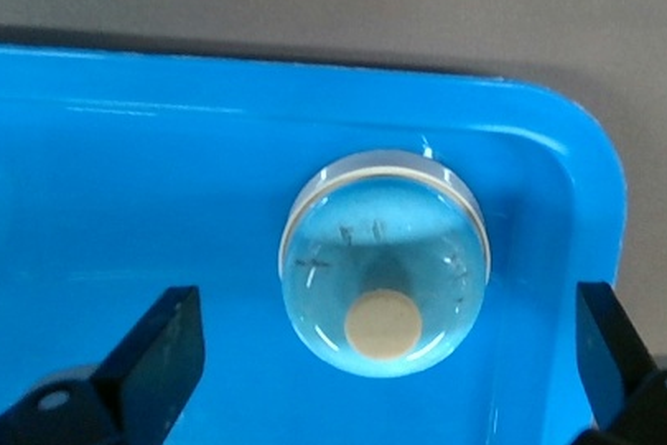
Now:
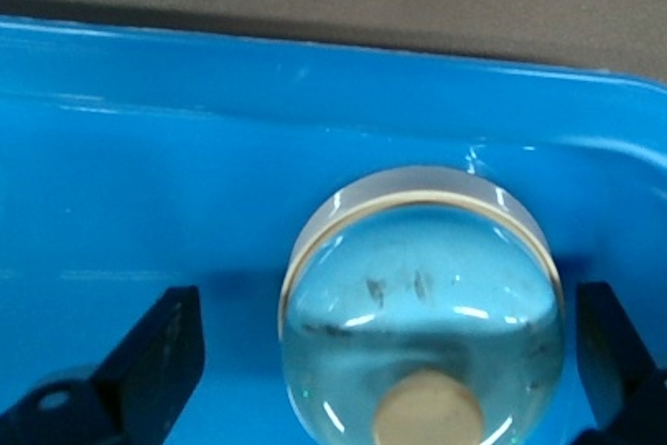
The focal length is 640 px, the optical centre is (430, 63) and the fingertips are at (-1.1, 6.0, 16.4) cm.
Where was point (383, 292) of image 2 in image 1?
[351, 235]
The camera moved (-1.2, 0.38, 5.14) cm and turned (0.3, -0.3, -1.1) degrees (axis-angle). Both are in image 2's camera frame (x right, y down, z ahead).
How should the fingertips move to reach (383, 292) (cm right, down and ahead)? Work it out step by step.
Match in image 1: (351, 235)
Lens distortion: small
Corrected for the turn = (351, 235) rotated by (-0.3, 0.3, 1.1) degrees = (351, 237)
Shift in y = 237 - 292 = -55 px
Pixels from centre = 237 - 63 = 174 px
Depth = (focal length · move down - pixels from centre · move ahead) / shift = (640 · 0.38 - 174 · 5.14) / (-55) = (243.2 - 894.36) / (-55) = -651.16 / (-55) = 11.8 cm
Right of the camera = (x - centre x) · depth / focal length = (383 - 430) · 11.8 / 640 = -0.9 cm
Down from the camera = (y - centre y) · depth / focal length = (292 - 63) · 11.8 / 640 = 4.2 cm
From the fingertips = (right, down, depth) - fingertips = (-0.9, 4.2, 11.8) - (-1.1, 6.0, 16.4) = (0.2, -1.8, -4.6) cm
If I closed now, would that point be between the fingertips? no
